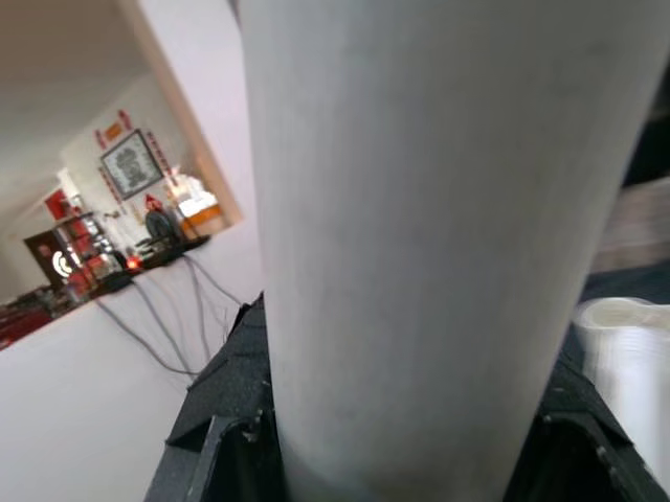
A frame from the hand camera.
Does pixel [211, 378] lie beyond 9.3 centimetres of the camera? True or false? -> false
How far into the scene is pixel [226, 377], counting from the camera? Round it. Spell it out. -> seven centimetres
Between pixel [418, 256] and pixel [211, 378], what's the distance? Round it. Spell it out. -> four centimetres
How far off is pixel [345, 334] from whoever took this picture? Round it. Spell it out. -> five centimetres
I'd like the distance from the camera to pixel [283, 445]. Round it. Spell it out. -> six centimetres
